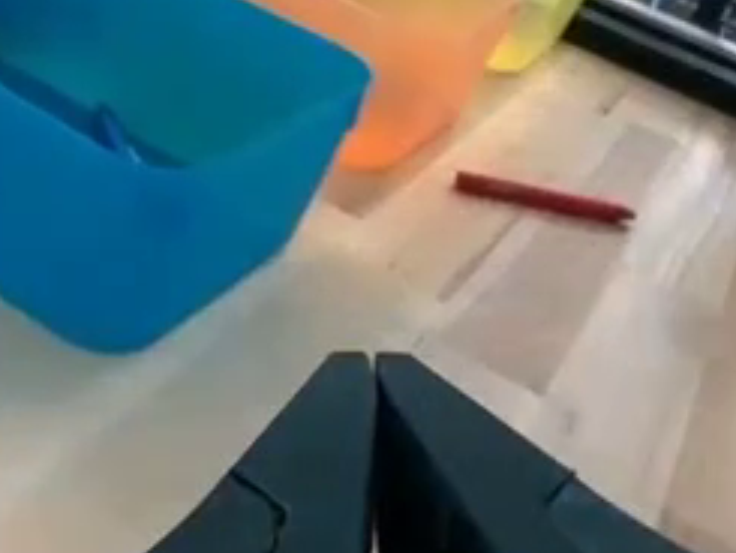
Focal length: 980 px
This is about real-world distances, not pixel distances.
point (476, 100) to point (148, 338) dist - 0.288 metres.
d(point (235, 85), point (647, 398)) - 0.180 metres.
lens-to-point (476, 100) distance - 0.513 metres.
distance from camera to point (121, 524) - 0.228 metres.
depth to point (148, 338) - 0.274 metres.
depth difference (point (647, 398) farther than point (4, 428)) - 0.102 metres.
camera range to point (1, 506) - 0.221 metres.
